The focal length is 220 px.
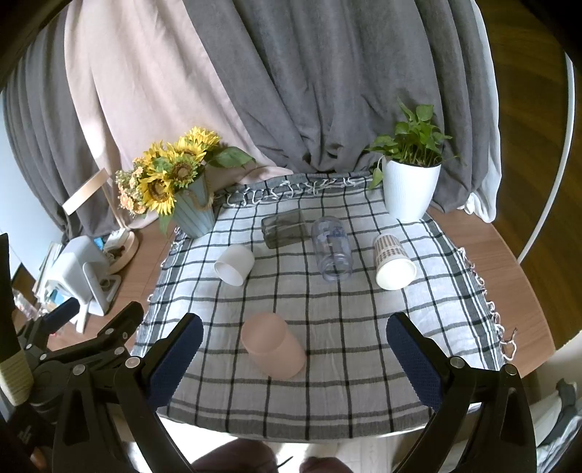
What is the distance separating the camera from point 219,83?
0.472 meters

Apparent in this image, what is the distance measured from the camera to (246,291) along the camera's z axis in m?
0.427

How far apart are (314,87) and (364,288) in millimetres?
480

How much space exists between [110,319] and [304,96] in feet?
2.483

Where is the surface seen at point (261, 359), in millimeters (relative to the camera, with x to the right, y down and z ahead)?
(-39, 132, 246)

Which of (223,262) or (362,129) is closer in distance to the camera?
(223,262)

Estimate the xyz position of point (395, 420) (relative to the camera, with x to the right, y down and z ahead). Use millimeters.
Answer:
(142, 239, 220)

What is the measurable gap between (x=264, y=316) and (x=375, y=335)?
185mm

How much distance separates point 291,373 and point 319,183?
0.502 meters

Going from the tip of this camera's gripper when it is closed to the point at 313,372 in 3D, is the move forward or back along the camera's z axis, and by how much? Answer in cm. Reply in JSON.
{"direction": "forward", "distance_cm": 17.1}

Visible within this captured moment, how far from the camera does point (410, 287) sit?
1.216ft

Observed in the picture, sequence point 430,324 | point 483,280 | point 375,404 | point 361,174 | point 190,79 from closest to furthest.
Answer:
point 375,404 < point 430,324 < point 483,280 < point 190,79 < point 361,174

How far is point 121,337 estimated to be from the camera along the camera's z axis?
0.107m

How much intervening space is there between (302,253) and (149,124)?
55.0 centimetres

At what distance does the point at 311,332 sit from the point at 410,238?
299mm

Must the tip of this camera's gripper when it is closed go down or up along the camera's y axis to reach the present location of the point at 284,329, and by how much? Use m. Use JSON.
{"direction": "down", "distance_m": 0.057}

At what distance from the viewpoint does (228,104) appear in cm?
52.3

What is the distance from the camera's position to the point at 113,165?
55.4 centimetres

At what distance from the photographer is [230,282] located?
44.0 centimetres

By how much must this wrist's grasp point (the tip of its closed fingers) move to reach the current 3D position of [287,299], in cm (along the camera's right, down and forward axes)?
(-1.4, 5.4, 27.3)

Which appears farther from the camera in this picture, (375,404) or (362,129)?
(362,129)

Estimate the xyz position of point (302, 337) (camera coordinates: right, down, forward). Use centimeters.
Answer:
(1.4, 14.3, 34.7)

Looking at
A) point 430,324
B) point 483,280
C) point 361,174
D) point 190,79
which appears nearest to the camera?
point 430,324

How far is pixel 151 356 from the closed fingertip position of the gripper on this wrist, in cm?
8.4

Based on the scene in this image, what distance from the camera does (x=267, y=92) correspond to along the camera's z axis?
425mm

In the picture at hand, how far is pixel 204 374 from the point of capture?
0.316 m

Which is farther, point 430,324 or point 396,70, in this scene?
point 396,70
